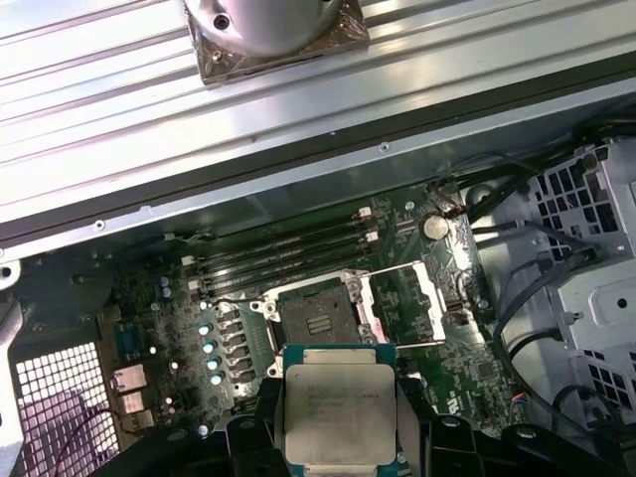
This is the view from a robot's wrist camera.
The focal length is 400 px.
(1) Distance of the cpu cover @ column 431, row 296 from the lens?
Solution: Close to 279 mm.
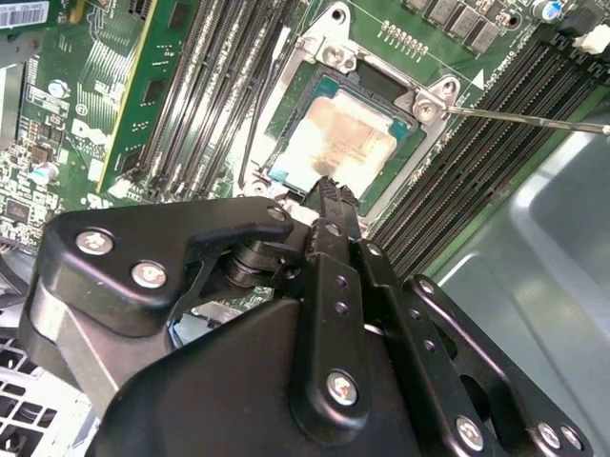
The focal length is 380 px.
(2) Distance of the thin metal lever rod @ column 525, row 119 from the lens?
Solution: Close to 121 mm.
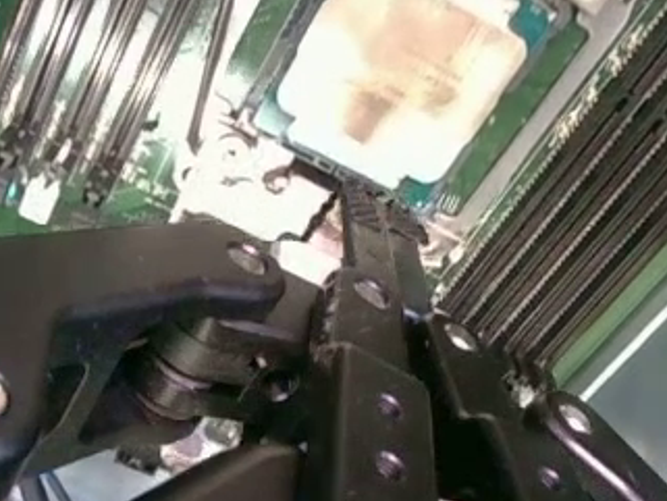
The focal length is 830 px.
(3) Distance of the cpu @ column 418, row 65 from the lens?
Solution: Close to 176 mm.
